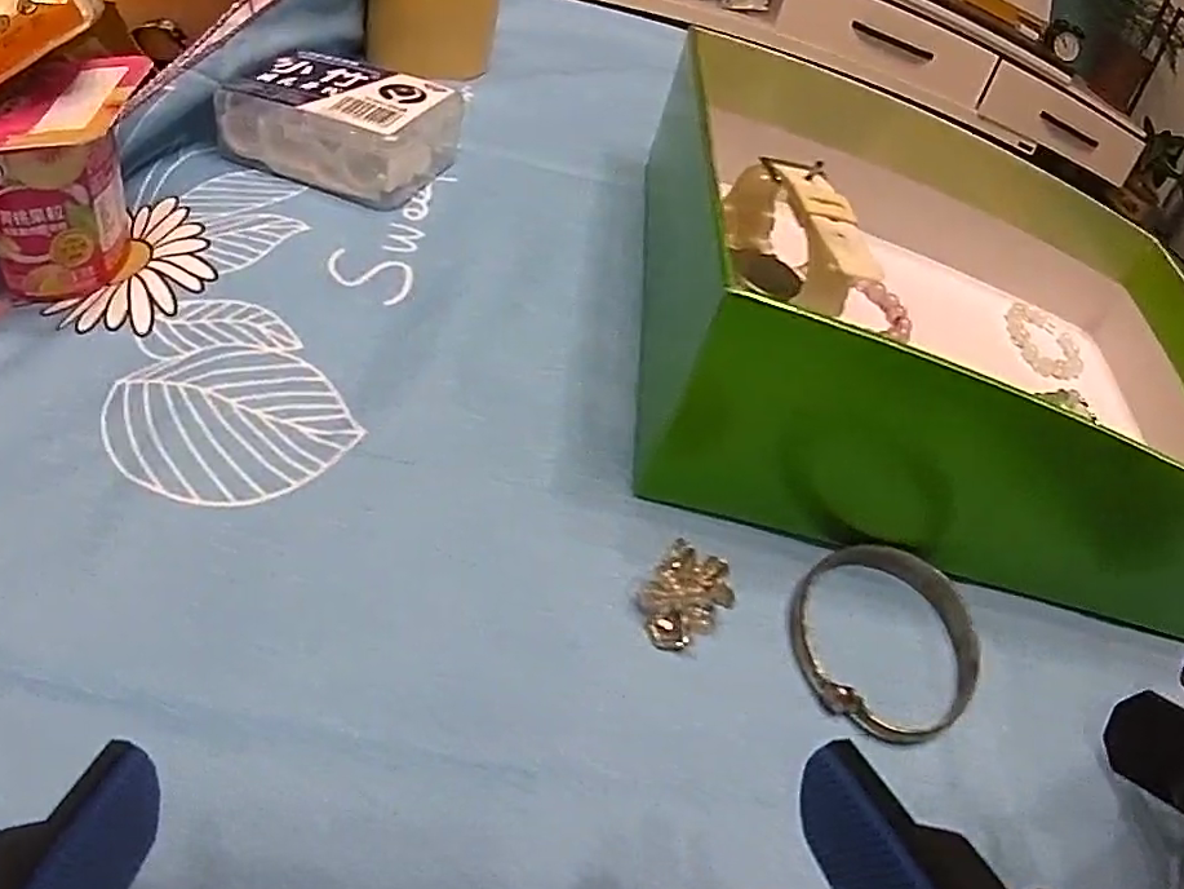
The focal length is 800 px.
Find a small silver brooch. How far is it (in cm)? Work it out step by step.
Pixel: (683, 593)
Opposite edges: (651, 644), (716, 555)
Size in the image = sqrt((716 - 651)**2 + (644 - 555)**2) = 110 px
Real size ~ 2.7 cm
Distance from the camera = focal length * real size / size in the image = 800 * 2.7 / 110 = 19.6 cm
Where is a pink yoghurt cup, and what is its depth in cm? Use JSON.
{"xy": [51, 212], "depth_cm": 20.6}
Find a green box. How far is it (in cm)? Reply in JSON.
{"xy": [928, 438], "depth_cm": 17.6}
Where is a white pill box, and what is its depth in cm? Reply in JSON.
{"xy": [341, 122], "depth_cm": 26.2}
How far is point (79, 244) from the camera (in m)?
0.220
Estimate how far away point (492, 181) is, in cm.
30.5
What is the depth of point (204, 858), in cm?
14.4
